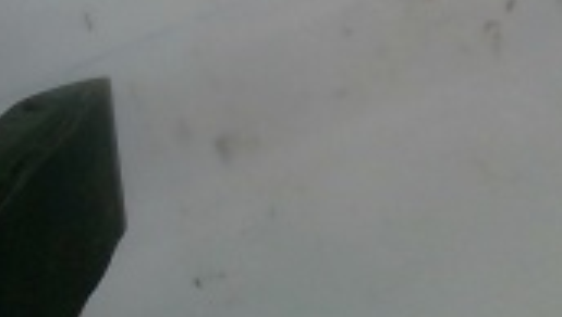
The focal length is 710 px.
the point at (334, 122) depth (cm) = 22
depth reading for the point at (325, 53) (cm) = 22
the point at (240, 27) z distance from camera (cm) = 22
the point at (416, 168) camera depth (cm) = 22
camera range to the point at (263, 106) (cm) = 22
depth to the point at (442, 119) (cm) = 21
